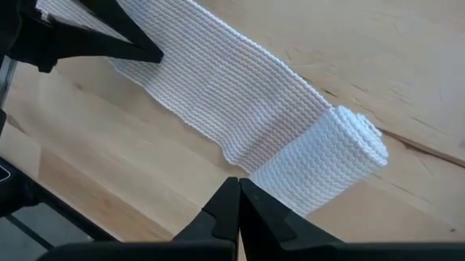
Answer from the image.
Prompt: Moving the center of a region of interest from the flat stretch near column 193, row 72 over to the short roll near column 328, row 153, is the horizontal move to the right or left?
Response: right

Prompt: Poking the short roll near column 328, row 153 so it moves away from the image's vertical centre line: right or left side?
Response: left

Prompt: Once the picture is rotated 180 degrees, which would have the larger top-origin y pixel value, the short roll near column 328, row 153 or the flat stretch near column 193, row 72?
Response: the flat stretch

